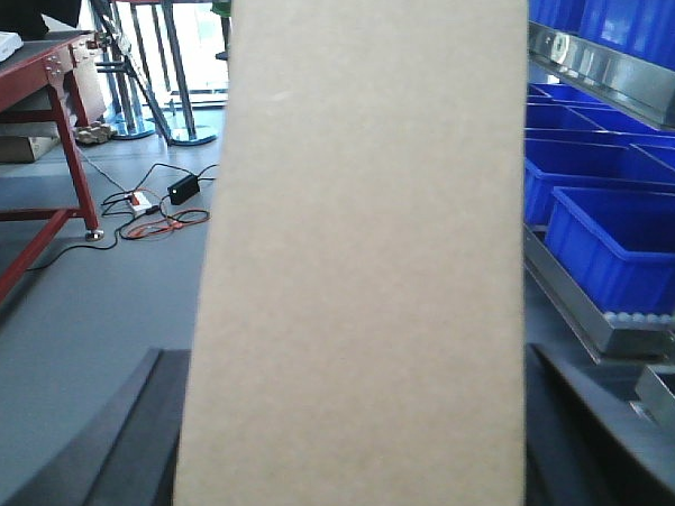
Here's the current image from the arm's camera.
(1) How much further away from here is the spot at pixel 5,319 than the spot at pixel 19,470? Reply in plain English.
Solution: My estimate is 22.0 in.
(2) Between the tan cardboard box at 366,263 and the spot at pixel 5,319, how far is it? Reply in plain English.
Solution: That's roughly 87.4 in.
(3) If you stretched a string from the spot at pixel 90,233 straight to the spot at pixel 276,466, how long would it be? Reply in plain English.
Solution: Roughly 101.2 in in a straight line.
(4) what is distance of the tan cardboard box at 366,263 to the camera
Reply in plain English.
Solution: Somewhere near 3.1 in.
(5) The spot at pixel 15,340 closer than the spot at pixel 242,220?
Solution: No
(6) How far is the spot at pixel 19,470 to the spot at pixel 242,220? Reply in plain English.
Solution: roughly 63.7 in
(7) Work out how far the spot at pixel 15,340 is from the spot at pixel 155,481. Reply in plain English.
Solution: Looks like 81.7 in.
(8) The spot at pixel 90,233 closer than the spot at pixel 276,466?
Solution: No
